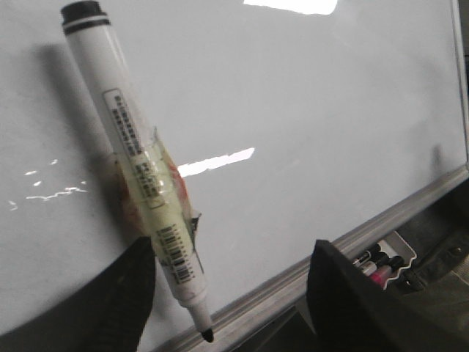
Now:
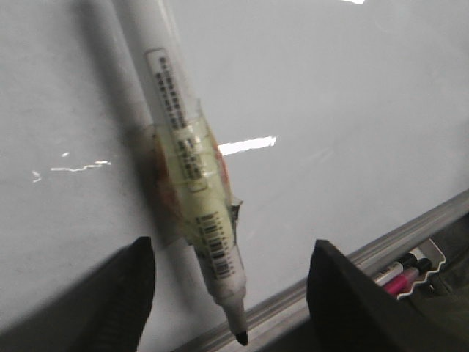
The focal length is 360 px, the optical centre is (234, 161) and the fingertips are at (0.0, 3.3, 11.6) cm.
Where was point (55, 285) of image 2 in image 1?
[34, 300]
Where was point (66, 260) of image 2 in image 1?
[43, 277]
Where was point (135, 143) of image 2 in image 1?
[100, 169]
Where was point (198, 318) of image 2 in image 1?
[169, 322]
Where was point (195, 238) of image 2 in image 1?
[157, 249]
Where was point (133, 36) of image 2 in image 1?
[91, 79]
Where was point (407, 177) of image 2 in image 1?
[363, 180]
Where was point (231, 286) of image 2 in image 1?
[192, 289]
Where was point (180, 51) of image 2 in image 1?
[134, 89]
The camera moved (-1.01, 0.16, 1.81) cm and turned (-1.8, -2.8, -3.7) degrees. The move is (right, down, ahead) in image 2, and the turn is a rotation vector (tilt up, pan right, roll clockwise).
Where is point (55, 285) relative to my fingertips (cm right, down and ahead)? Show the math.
Match in image 1: (34, 300)
Lens distortion: small
With the camera's turn undone = (34, 300) rotated by (1.8, 2.8, 3.7) degrees = (51, 272)
Disparity in y = 272 - 285 = -13 px
Pixels from centre = 272 - 161 = 111 px
Depth = (focal length * move down - pixels from centre * move ahead) / disparity = (360 * 0.16 - 111 * 1.81) / (-13) = (57.6 - 200.91) / (-13) = -143.31 / (-13) = 11.0 cm
Right of the camera = (x - centre x) * depth / focal length = (55 - 234) * 11.0 / 360 = -5.5 cm
Down from the camera = (y - centre y) * depth / focal length = (285 - 161) * 11.0 / 360 = 3.8 cm
From the fingertips = (right, down, depth) - fingertips = (-5.5, 3.8, 11.0) - (0.0, 3.3, 11.6) = (-5.5, 0.5, -0.6) cm
Is that point where the fingertips would close? no
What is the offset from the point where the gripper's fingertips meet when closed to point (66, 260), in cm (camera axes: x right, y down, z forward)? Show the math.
Match in image 1: (43, 277)
Lens distortion: small
With the camera's turn undone = (43, 277) rotated by (1.8, 2.8, 3.7) degrees = (60, 250)
Disparity in y = 250 - 260 = -10 px
Pixels from centre = 250 - 161 = 89 px
Depth = (focal length * move down - pixels from centre * move ahead) / disparity = (360 * 0.16 - 89 * 1.81) / (-10) = (57.6 - 161.09) / (-10) = -103.49 / (-10) = 10.3 cm
Right of the camera = (x - centre x) * depth / focal length = (66 - 234) * 10.3 / 360 = -4.8 cm
Down from the camera = (y - centre y) * depth / focal length = (260 - 161) * 10.3 / 360 = 2.8 cm
From the fingertips = (right, down, depth) - fingertips = (-4.8, 2.8, 10.3) - (0.0, 3.3, 11.6) = (-4.8, -0.5, -1.3) cm
Is that point where the fingertips would close? maybe
